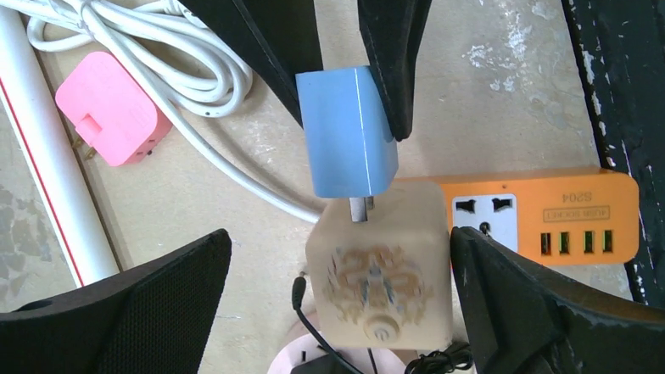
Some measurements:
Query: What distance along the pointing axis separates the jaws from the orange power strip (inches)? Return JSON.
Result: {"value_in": 1.2}
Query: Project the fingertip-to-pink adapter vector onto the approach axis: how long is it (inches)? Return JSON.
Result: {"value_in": 4.0}
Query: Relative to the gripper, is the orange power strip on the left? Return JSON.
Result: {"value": false}
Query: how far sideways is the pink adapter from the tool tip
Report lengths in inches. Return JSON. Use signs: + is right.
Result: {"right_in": -6.0}
